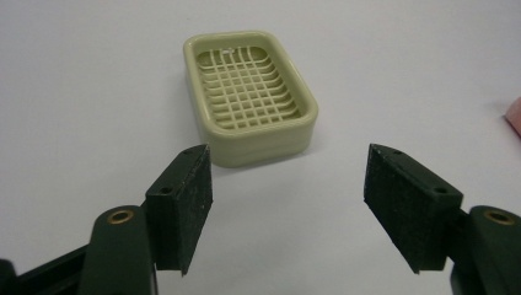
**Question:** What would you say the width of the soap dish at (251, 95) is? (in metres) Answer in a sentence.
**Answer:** The width of the soap dish at (251, 95) is 0.085 metres.

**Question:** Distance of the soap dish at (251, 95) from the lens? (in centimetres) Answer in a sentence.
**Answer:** From the lens, the soap dish at (251, 95) is about 21.9 centimetres away.

